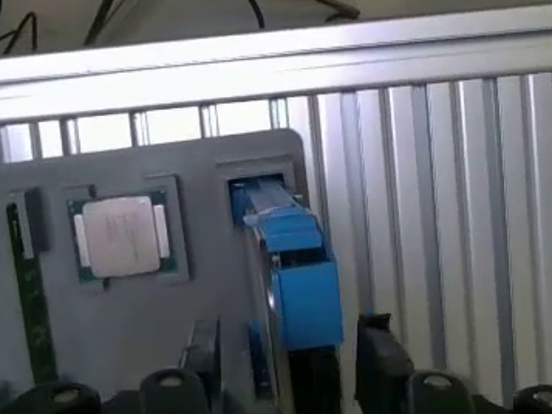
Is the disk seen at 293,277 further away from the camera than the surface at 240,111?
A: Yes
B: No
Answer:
B
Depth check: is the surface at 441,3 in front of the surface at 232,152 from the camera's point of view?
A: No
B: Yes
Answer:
A
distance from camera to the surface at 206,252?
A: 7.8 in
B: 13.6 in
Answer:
B
